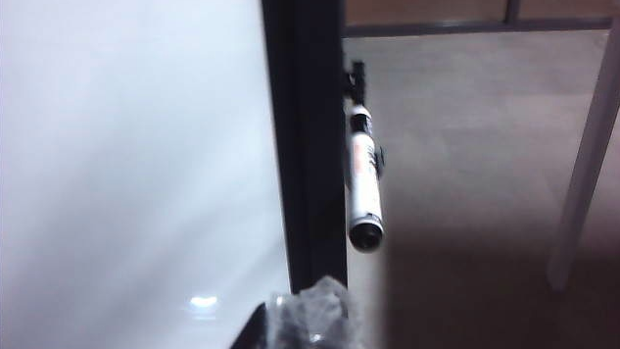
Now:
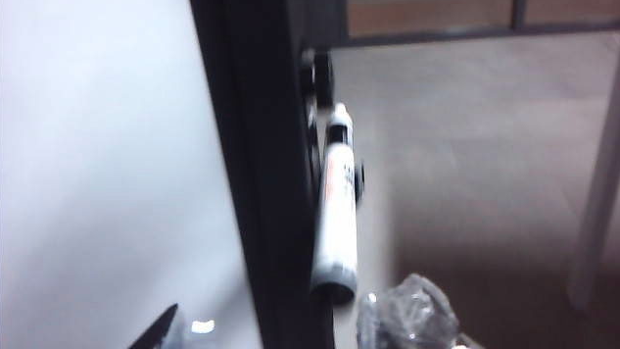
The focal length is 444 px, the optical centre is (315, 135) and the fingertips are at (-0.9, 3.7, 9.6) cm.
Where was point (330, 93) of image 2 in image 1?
[362, 93]
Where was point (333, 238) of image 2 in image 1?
[363, 198]
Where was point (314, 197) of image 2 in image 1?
[346, 171]
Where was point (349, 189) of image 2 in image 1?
[371, 167]
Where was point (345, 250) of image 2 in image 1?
[372, 207]
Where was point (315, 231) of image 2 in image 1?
[346, 196]
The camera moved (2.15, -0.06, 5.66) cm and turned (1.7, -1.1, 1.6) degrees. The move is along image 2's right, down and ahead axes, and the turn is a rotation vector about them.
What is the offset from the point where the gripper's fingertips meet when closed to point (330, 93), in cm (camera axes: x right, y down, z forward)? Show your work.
Same point in image 1: (362, 93)
Lens distortion: small
Corrected for the turn = (362, 93) rotated by (-1.7, 1.1, -1.6) degrees = (370, 105)
Parallax in x = 370 − 330 = 40 px
Pixels from centre = 370 − 315 = 55 px
Depth = (focal length × move right − pixels from centre × move ahead) / parallax = (444 × 2.15 − 55 × 5.66) / 40 = (954.6 − 311.3) / 40 = 643.3 / 40 = 16.1 cm
Right of the camera = (x − centre x) × depth / focal length = (330 − 315) × 16.1 / 444 = 0.5 cm
Down from the camera = (y − centre y) × depth / focal length = (93 − 135) × 16.1 / 444 = -1.5 cm
Offset = (right, down, depth) − fingertips = (0.5, -1.5, 16.1) − (-0.9, 3.7, 9.6) = (1.4, -5.2, 6.5) cm
Between the fingers? no
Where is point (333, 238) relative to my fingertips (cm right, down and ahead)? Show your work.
Same point in image 1: (363, 198)
Lens distortion: small
Corrected for the turn = (363, 198) rotated by (-1.7, 1.1, -1.6) degrees = (374, 210)
Parallax in x = 374 − 333 = 41 px
Pixels from centre = 374 − 315 = 59 px
Depth = (focal length × move right − pixels from centre × move ahead) / parallax = (444 × 2.15 − 59 × 5.66) / 41 = (954.6 − 333.94) / 41 = 620.66 / 41 = 15.1 cm
Right of the camera = (x − centre x) × depth / focal length = (333 − 315) × 15.1 / 444 = 0.6 cm
Down from the camera = (y − centre y) × depth / focal length = (238 − 135) × 15.1 / 444 = 3.5 cm
Offset = (right, down, depth) − fingertips = (0.6, 3.5, 15.1) − (-0.9, 3.7, 9.6) = (1.5, -0.2, 5.5) cm
Between the fingers? no
